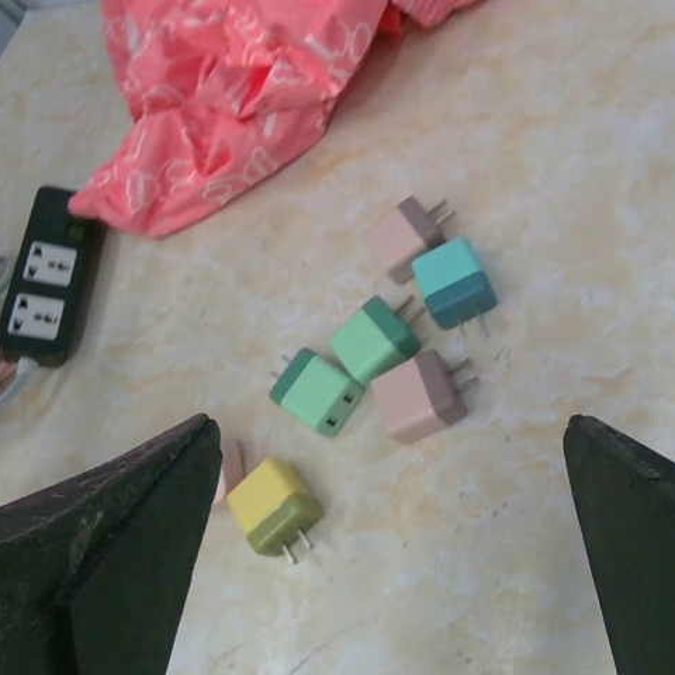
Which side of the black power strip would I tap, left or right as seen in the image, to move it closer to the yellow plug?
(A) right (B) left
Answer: (B) left
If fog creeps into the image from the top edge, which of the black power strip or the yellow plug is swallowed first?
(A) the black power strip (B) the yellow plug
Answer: (A) the black power strip
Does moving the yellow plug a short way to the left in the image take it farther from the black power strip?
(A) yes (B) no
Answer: (B) no
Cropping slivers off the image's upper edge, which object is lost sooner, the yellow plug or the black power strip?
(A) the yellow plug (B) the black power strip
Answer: (B) the black power strip
